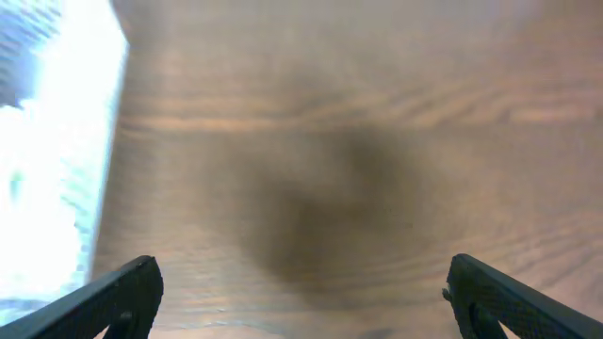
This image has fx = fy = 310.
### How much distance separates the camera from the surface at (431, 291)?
~240 millimeters

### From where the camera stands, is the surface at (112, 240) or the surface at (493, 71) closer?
The surface at (112, 240)

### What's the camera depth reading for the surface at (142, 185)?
~268 millimeters

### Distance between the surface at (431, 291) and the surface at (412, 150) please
~129 millimeters

